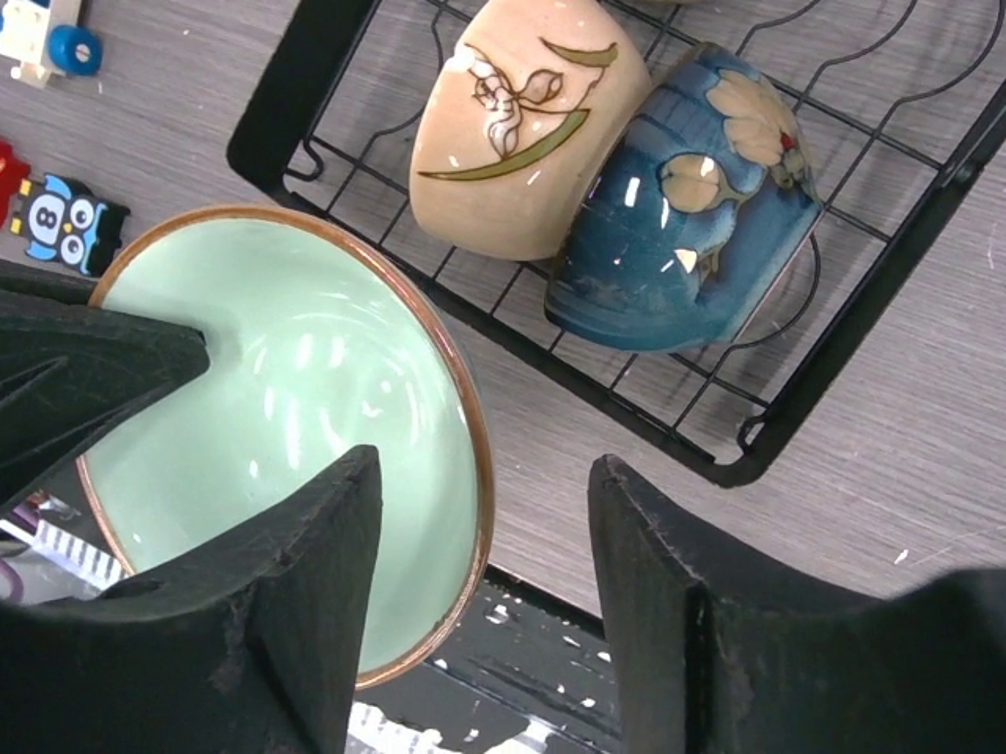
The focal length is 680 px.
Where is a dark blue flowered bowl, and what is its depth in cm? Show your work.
Position in the image: (697, 219)
Edge pixels: (615, 347), (774, 89)
Apparent span = √((774 − 615)² + (347 − 89)²) = 303 px
True span ≈ 10.3 cm
Distance from the camera = focal length × true span ÷ apparent span = 680 × 10.3 ÷ 303 = 23.1 cm
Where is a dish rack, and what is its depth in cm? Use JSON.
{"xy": [890, 66], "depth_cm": 30.9}
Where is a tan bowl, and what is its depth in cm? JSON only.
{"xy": [544, 85], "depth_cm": 23.5}
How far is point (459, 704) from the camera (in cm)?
38.7
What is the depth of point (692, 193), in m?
0.216
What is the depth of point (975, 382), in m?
0.312
